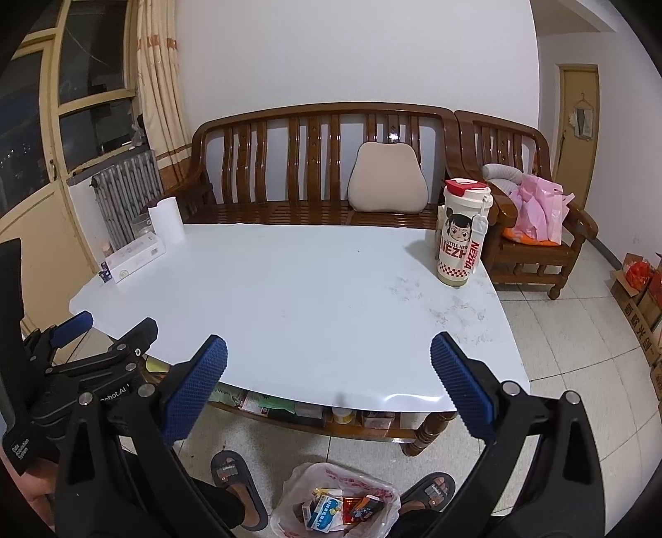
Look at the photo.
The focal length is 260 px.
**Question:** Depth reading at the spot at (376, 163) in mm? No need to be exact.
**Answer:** 1242 mm.

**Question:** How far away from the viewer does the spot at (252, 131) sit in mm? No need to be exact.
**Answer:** 1413 mm.

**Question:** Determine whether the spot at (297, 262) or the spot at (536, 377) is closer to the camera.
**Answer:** The spot at (297, 262).

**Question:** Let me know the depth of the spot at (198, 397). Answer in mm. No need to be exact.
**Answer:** 78 mm.

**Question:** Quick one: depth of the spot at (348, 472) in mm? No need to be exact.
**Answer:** 408 mm.

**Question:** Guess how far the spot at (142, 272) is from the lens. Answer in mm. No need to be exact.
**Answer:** 546 mm.

